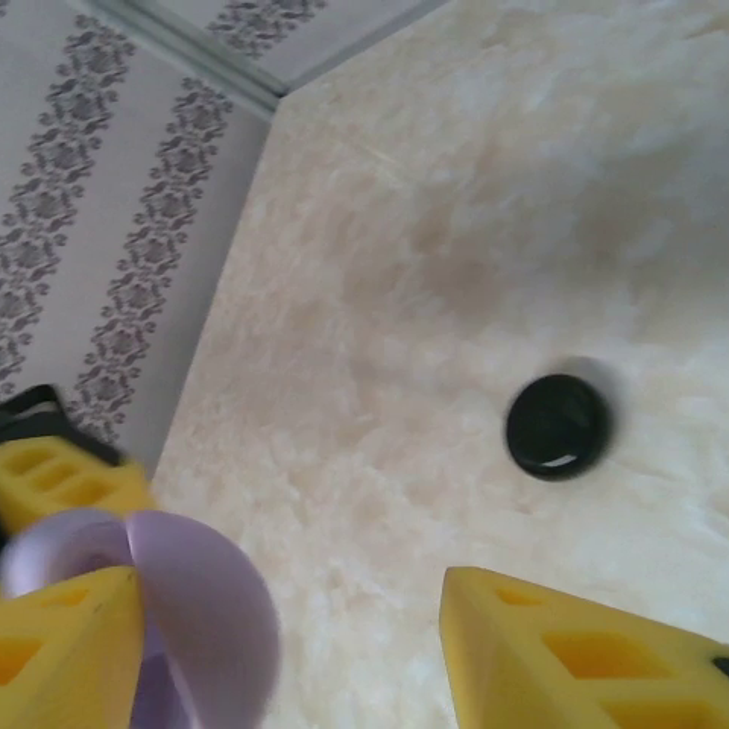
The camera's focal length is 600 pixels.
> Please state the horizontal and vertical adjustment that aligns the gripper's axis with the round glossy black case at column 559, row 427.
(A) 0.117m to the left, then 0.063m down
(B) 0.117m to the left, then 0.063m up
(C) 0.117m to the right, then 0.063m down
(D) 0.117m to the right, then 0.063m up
C
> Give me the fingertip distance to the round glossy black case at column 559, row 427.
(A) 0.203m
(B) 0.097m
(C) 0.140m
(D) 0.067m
A
